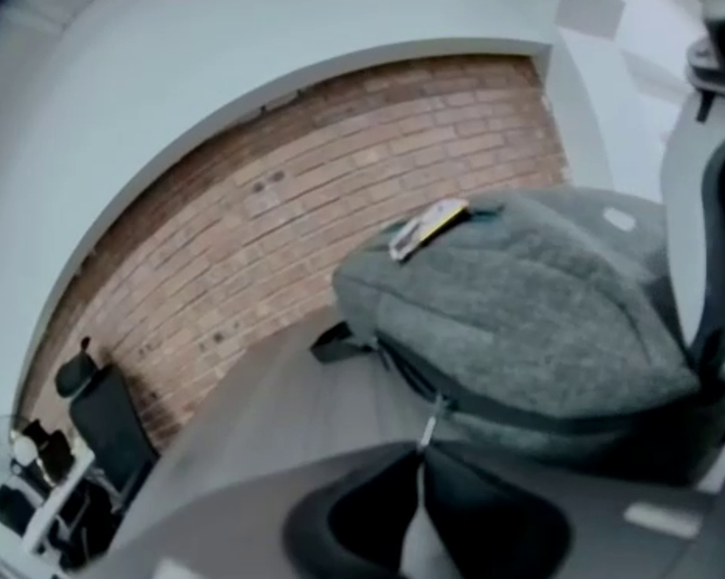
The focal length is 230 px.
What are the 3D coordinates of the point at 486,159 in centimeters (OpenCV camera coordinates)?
(40.0, -46.8, 69.4)

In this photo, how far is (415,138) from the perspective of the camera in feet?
2.26

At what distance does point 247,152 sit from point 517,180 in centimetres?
90.5

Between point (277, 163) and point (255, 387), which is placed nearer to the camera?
point (255, 387)

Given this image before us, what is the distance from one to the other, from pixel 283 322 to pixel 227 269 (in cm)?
25.4

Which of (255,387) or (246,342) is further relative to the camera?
(246,342)

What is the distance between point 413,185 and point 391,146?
0.14 metres

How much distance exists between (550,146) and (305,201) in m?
0.93

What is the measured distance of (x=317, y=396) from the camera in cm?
28.4

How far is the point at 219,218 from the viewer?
72.9 cm

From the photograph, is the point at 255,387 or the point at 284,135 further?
the point at 284,135

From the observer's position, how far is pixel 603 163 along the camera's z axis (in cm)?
53.1

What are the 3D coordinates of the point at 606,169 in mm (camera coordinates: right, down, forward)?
(828, -485, 528)

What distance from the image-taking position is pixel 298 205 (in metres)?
0.73

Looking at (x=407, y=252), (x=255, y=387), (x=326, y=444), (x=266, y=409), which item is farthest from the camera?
(x=255, y=387)

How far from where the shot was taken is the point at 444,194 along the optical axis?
28.35 inches

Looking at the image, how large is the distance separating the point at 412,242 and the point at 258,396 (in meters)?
0.37

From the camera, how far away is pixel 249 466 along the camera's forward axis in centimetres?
21.2

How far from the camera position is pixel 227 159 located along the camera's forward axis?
69.4 cm

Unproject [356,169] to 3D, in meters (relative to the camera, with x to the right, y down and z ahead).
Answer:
(-0.029, -0.369, 0.708)

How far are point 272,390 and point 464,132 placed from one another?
2.971 ft

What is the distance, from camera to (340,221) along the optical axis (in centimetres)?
73.6

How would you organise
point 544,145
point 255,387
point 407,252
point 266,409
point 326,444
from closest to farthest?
point 407,252 < point 326,444 < point 266,409 < point 255,387 < point 544,145
